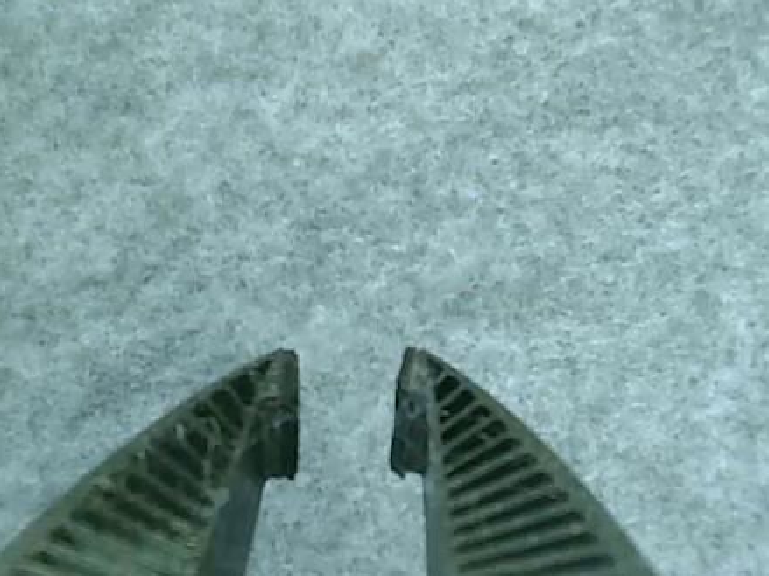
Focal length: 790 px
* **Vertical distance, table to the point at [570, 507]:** 0.052 metres
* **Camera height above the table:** 0.148 metres
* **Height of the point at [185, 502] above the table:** 0.056 metres
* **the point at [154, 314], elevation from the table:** 0.000 metres
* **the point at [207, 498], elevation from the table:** 0.055 metres
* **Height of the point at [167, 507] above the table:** 0.056 metres
